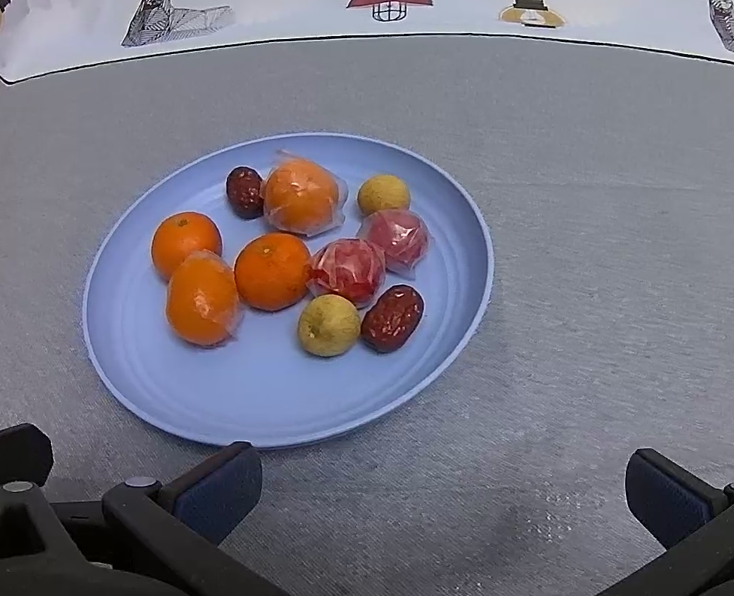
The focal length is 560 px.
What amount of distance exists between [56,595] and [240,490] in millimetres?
66

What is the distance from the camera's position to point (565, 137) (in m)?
0.356

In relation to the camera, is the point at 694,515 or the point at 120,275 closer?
the point at 694,515

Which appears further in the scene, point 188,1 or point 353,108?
point 188,1

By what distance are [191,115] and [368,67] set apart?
145mm

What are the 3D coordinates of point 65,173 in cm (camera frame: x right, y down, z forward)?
(-22.6, -9.2, 36.8)

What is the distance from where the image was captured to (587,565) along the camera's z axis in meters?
0.180

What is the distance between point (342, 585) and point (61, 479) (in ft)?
0.442

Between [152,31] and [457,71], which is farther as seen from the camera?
[152,31]

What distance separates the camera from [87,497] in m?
0.211

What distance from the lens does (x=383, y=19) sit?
1.584ft

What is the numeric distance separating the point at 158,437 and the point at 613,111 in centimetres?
37.0

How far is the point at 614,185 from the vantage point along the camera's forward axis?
321mm

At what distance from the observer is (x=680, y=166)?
333mm

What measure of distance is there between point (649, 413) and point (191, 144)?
333 mm

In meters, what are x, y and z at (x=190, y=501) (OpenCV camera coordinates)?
(-0.035, 0.038, 0.100)

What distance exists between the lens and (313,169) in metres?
0.292

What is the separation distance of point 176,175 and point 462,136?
184 mm

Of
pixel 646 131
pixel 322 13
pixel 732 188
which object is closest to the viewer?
pixel 732 188

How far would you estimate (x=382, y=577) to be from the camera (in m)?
0.185

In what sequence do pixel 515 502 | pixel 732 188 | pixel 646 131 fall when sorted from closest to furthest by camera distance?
pixel 515 502 → pixel 732 188 → pixel 646 131

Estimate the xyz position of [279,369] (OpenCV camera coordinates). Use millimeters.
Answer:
(-39, 31, 247)

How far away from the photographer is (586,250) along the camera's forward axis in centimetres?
28.7
